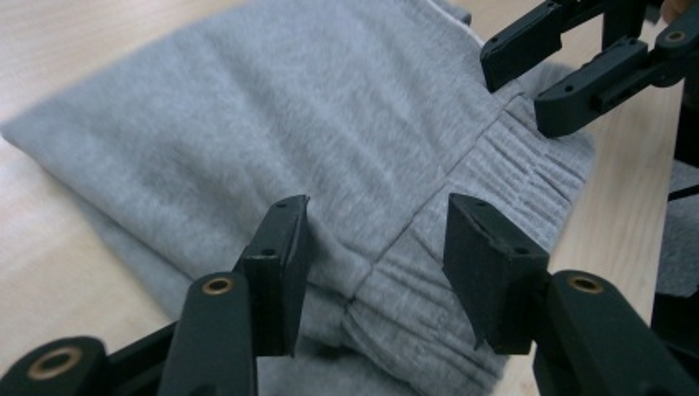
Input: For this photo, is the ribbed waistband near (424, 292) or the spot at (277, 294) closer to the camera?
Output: The spot at (277, 294)
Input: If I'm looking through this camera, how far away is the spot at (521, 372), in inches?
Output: 4.9 inches
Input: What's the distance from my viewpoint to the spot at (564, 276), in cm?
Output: 6.8 centimetres
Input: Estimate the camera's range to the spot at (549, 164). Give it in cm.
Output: 15.9 centimetres
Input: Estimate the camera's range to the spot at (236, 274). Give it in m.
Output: 0.069 metres
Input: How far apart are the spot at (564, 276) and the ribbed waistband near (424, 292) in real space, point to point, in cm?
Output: 4.0 centimetres
